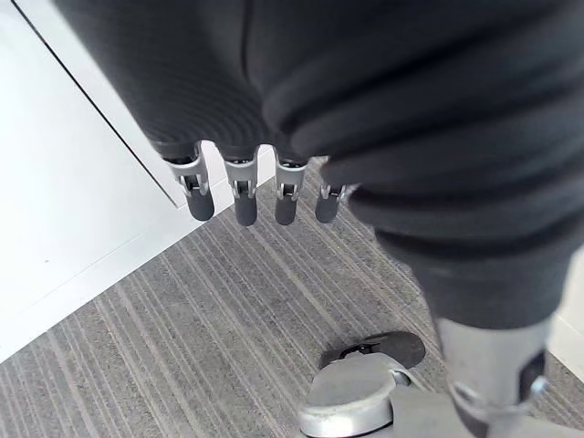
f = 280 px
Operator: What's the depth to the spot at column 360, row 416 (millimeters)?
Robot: 227 millimeters.
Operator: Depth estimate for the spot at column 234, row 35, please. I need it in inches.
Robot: The spot at column 234, row 35 sits about 2.0 inches away.
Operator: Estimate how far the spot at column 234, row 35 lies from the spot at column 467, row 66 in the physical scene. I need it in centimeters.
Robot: approx 4.1 centimeters
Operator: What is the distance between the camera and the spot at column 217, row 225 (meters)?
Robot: About 0.625 meters.
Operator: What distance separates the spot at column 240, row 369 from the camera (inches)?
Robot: Estimated at 19.6 inches.
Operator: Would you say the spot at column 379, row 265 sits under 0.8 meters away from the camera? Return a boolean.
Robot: true
